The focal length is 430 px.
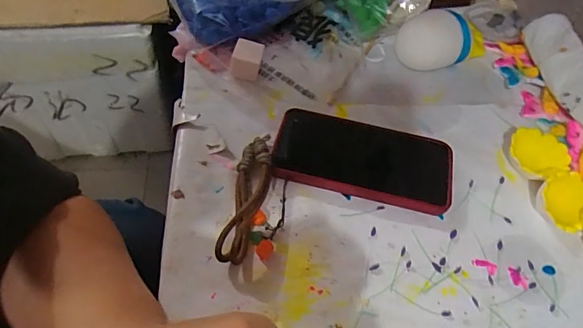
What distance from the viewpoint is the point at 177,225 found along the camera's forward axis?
1.172 feet

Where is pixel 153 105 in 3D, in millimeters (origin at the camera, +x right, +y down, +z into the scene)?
(-297, -126, 927)

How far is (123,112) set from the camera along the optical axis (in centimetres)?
93.2

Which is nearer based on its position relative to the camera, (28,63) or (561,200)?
(561,200)

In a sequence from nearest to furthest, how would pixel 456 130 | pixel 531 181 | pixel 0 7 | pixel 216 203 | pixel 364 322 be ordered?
pixel 364 322, pixel 216 203, pixel 531 181, pixel 456 130, pixel 0 7

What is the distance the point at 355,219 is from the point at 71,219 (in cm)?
22.5

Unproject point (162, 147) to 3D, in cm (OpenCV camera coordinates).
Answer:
(-31.1, -3.9, 103.5)

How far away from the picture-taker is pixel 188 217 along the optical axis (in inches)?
14.31

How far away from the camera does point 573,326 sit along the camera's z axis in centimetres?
33.4

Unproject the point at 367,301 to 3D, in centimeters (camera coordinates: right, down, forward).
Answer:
(5.9, 10.7, 33.4)

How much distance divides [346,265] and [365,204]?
0.07m

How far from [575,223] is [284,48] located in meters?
0.35

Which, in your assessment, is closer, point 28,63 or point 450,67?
point 450,67

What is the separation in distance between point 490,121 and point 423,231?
0.570ft

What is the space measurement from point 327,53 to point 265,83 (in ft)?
0.29

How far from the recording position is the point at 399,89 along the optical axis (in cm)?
49.5

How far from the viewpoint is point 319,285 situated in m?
0.34

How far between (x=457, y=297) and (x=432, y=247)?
4.5 cm

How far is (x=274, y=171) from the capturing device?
1.286ft

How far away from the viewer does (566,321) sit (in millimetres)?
337

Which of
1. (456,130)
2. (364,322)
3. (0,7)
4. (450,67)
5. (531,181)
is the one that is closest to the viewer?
(364,322)

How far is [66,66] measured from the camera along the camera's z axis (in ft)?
2.69

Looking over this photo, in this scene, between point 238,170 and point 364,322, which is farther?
point 238,170
